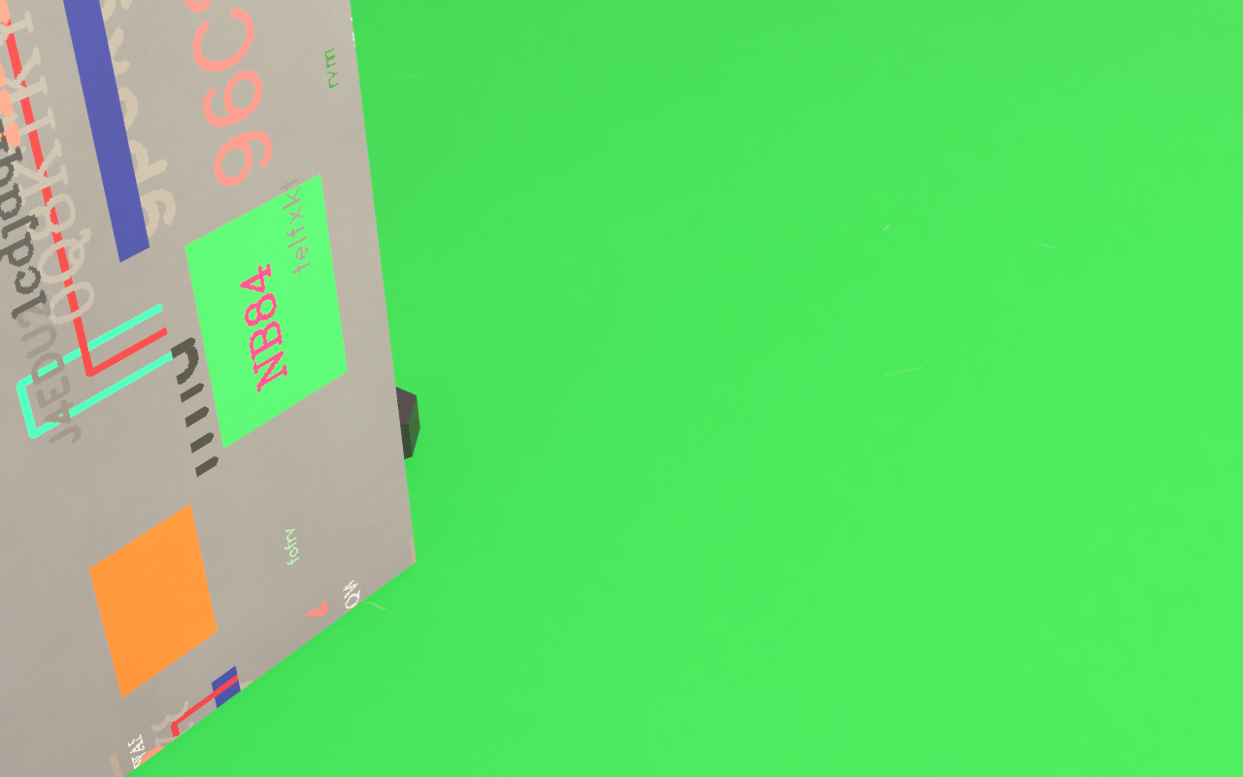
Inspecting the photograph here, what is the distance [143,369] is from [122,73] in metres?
0.054

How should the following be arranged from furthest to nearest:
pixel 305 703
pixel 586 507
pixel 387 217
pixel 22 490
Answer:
pixel 387 217 → pixel 586 507 → pixel 305 703 → pixel 22 490

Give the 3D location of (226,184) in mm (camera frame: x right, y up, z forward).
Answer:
(-69, 36, 320)

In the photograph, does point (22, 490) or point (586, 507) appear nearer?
point (22, 490)

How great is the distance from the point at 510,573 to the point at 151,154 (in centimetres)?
13.6

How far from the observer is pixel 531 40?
24.30 inches

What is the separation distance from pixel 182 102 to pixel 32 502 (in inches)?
2.85

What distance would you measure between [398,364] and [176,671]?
0.129 m

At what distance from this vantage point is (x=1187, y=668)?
374 mm

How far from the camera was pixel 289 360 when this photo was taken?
1.144ft

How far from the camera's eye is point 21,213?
288mm

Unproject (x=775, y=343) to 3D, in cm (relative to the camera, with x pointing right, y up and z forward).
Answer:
(3.9, 1.2, 47.0)

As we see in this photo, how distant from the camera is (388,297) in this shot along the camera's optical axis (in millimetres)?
492

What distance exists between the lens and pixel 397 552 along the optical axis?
1.305 ft

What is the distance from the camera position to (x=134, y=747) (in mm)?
355

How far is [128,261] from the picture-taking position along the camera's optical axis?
309 millimetres

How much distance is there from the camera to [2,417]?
0.300 metres

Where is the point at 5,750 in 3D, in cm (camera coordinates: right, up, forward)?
(-11.0, -6.5, 32.8)

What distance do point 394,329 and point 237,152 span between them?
163mm

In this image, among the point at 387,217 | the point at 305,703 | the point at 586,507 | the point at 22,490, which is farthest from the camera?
the point at 387,217

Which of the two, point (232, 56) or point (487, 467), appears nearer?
point (232, 56)

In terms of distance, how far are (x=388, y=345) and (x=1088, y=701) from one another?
0.157 meters

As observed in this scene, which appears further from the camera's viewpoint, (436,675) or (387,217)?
(387,217)
